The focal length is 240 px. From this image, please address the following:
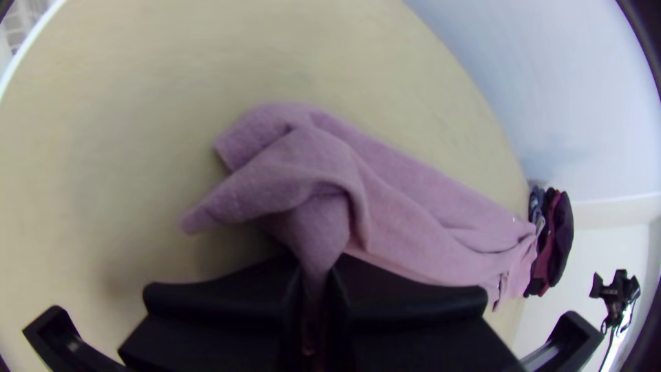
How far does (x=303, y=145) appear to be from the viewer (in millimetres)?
100

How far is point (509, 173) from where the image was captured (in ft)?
1.135

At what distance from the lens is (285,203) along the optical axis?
0.092m

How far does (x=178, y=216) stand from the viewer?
0.089 m

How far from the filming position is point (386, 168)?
0.456 feet

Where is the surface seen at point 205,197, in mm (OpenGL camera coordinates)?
(-45, -3, -91)

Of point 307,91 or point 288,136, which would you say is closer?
point 288,136

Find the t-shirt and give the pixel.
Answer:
(414,207)

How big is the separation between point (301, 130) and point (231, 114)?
0.035m

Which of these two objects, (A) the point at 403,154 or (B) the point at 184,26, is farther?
(A) the point at 403,154

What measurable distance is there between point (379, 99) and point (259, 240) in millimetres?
122

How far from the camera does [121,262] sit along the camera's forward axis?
7.3cm

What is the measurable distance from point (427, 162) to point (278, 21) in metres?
0.152

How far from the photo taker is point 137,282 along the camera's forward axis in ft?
0.249

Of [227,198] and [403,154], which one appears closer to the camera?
[227,198]

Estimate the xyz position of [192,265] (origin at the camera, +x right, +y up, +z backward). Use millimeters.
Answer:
(-53, -33, -90)

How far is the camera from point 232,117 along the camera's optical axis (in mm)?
103

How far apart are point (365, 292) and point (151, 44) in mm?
140
